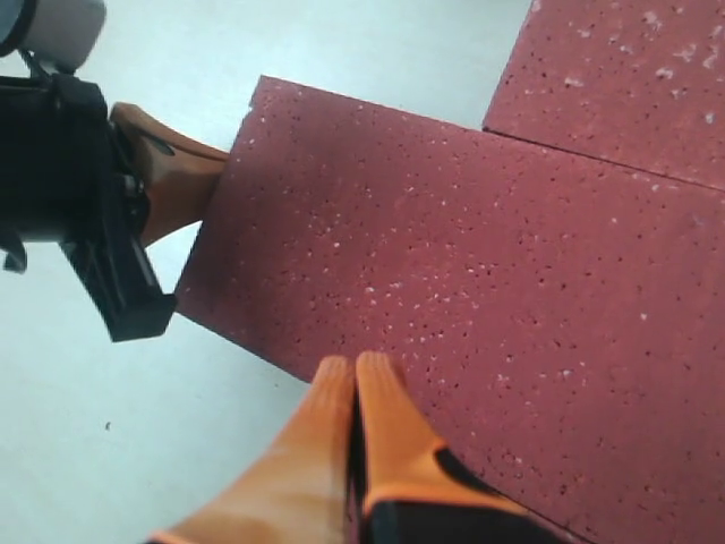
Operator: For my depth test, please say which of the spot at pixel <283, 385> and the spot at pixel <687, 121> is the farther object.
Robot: spot at pixel <283, 385>
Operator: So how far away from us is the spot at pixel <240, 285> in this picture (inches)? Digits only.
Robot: 9.9
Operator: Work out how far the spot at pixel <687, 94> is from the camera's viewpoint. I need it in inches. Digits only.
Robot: 7.6
